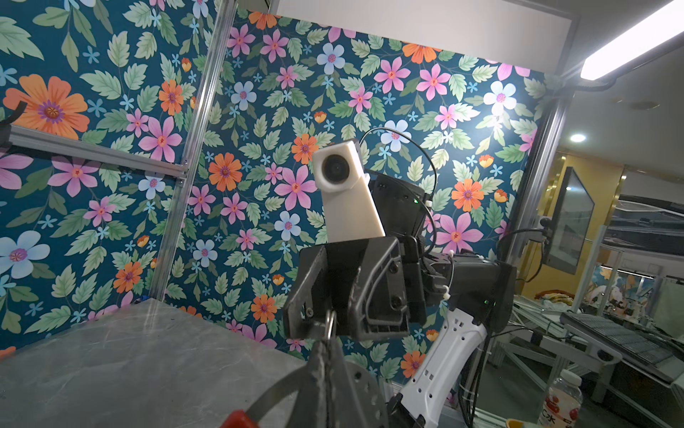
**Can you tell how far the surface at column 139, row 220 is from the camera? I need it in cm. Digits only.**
69.7

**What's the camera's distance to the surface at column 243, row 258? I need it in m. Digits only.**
0.795

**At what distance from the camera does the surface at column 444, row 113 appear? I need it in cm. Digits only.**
70.5

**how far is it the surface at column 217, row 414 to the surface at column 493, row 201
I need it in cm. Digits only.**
84.0

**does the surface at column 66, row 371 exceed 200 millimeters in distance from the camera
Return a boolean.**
True

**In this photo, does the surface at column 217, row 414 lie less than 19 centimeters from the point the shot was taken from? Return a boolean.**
False

